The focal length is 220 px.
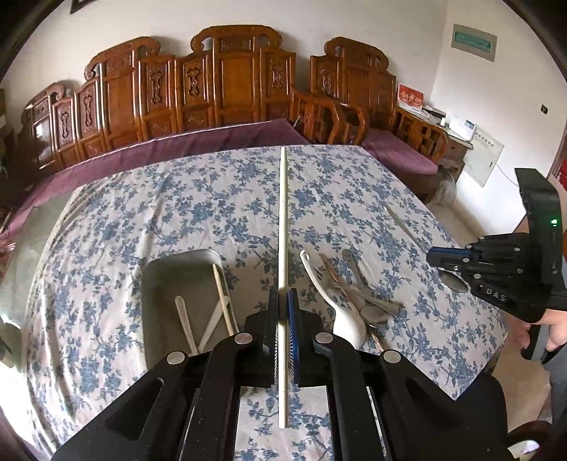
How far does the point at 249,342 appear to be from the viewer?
0.078 meters

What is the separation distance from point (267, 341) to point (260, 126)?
3.987ft

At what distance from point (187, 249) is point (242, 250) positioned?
10.1 centimetres

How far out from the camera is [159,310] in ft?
0.913

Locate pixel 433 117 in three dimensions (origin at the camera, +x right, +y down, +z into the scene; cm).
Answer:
(121.5, -100.1, 124.2)

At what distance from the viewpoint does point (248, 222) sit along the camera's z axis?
422mm

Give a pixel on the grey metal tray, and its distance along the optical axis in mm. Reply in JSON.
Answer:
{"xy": [155, 279], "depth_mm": 289}

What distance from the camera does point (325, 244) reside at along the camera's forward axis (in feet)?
1.313

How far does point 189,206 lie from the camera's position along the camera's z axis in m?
0.442

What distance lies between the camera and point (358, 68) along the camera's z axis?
105.8cm

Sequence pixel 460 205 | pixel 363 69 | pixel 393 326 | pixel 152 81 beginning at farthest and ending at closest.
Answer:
pixel 460 205, pixel 363 69, pixel 152 81, pixel 393 326

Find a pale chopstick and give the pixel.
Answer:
(282,220)

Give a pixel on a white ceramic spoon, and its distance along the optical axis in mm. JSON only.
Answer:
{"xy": [340, 312], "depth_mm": 287}

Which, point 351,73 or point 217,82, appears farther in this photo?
point 351,73

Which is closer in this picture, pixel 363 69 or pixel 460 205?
pixel 363 69

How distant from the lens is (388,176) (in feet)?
2.031

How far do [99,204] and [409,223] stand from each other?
813 millimetres

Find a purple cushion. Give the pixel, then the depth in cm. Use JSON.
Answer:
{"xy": [400, 152], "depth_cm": 101.2}

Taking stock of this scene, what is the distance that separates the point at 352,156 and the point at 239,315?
629 millimetres

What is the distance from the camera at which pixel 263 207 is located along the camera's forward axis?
45.5 cm

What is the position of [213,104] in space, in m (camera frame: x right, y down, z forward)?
(-0.391, -0.768, 1.008)
